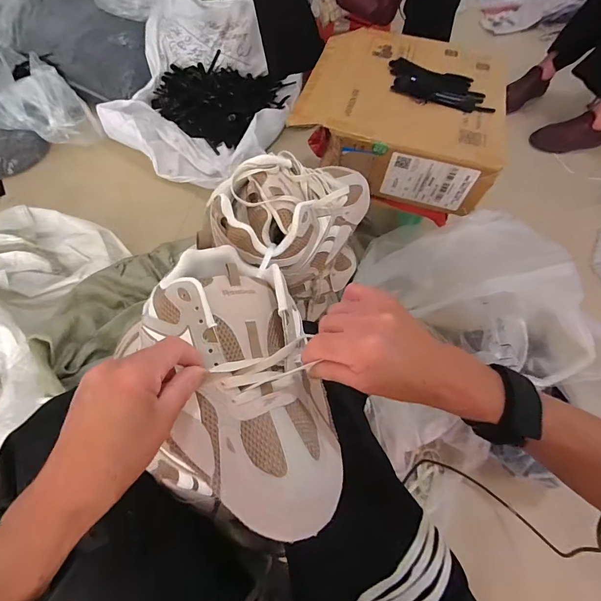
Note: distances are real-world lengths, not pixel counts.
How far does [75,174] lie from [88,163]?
5.1 centimetres

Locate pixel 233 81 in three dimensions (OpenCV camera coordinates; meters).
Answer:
(-0.216, -0.697, 1.053)

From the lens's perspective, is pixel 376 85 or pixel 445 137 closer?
pixel 445 137

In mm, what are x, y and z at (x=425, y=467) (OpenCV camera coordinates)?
(241, 322, 734)

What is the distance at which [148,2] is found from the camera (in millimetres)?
1037

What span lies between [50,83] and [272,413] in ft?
3.928

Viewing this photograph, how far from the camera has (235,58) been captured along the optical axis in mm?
1082

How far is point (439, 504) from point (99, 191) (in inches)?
44.43

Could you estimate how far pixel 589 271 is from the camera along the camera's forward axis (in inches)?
37.73

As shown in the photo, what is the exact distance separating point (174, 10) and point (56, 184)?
0.699 meters

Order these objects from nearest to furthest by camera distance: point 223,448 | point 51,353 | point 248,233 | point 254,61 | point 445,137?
point 223,448, point 248,233, point 51,353, point 445,137, point 254,61

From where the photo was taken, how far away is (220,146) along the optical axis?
104.7 centimetres

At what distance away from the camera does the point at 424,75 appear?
70.5 cm

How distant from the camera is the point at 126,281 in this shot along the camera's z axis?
65.3 cm

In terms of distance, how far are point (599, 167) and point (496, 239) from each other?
0.874 metres

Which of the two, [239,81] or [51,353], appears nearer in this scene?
[51,353]

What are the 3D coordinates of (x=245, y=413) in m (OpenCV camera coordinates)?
(-0.044, 0.087, 0.285)

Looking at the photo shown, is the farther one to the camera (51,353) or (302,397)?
(51,353)

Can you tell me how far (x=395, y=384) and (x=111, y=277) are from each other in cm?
59.4

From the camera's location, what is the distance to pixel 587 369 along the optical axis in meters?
0.624

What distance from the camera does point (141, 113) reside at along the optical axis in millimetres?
1013

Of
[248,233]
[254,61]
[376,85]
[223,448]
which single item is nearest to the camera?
[223,448]

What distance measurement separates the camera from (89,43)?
1.020 m
